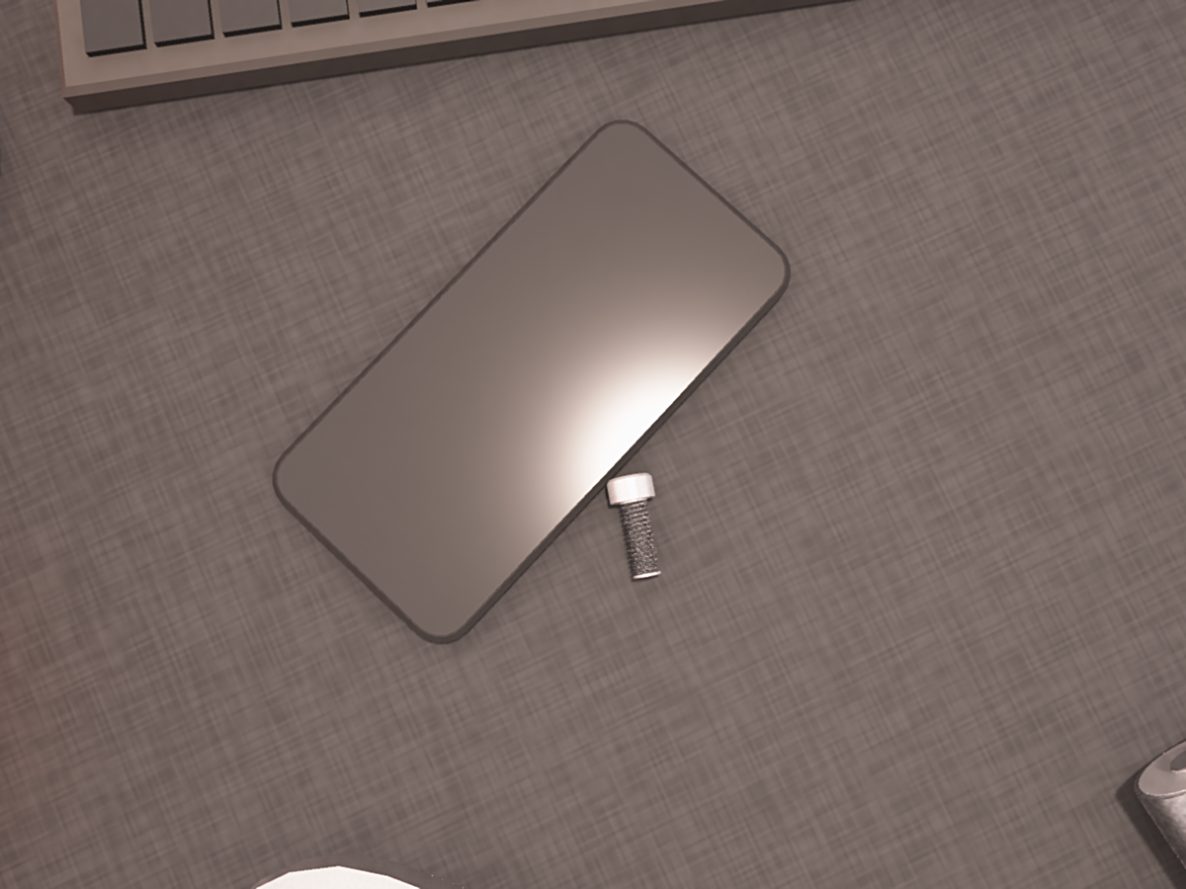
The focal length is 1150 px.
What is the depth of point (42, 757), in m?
0.311
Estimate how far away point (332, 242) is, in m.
0.328
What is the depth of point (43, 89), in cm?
33.3
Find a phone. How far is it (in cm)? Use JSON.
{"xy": [531, 379], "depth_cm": 31.4}
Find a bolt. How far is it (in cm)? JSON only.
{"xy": [633, 503], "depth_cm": 30.9}
